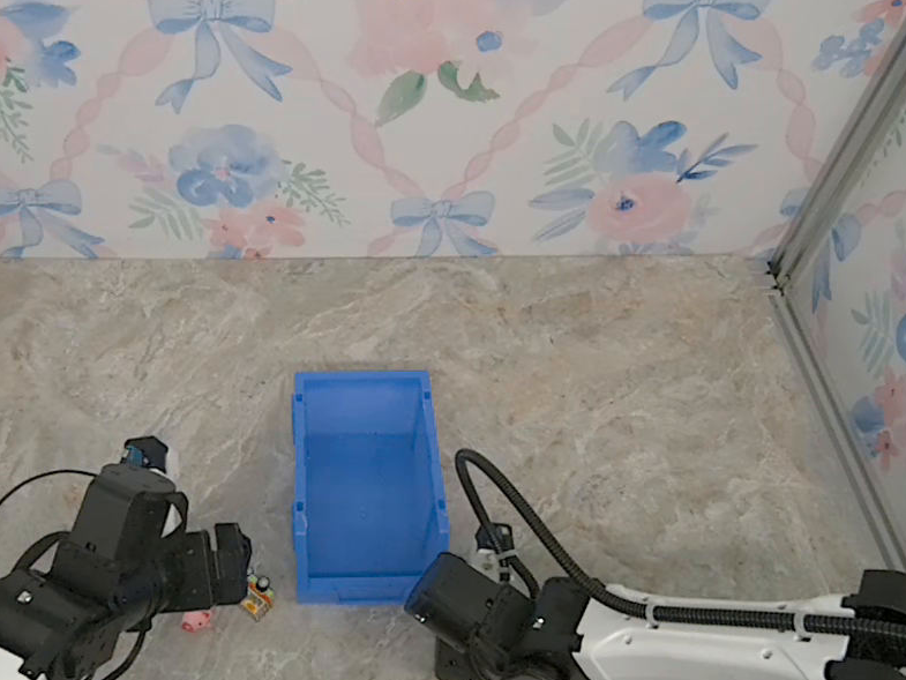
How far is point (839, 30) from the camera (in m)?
0.988
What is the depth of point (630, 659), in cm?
57.4
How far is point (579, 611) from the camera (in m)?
0.619
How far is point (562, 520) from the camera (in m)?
0.981
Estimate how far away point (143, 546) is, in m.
0.623
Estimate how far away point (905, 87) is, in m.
0.995
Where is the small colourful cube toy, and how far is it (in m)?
(259, 599), 0.893 m
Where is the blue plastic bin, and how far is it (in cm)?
(369, 506), 99.6 cm
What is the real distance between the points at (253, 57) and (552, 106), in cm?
36.9
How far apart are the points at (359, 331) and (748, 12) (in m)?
0.588
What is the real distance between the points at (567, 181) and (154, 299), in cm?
58.2
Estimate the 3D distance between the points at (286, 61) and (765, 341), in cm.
71.8
